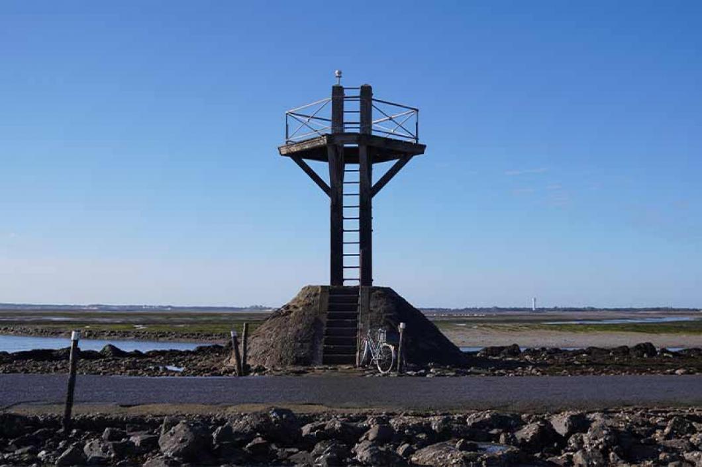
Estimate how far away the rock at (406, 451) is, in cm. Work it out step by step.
Edge pixels: (411, 444), (400, 456)
Real size: about 24.7 cm
Size in the image = sqrt((411 - 400)^2 + (456 - 444)^2) = 16 px
Focal length: about 860 px
Depth = focal length * real size / size in the image = 860 * 24.7 / 16 = 1327.6 cm
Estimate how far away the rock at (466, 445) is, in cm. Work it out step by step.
Edge pixels: (455, 445), (477, 446)
Real size: about 34.0 cm
Size in the image = sqrt((477 - 455)^2 + (446 - 445)^2) = 22 px
Depth = focal length * real size / size in the image = 860 * 34.0 / 22 = 1329.1 cm
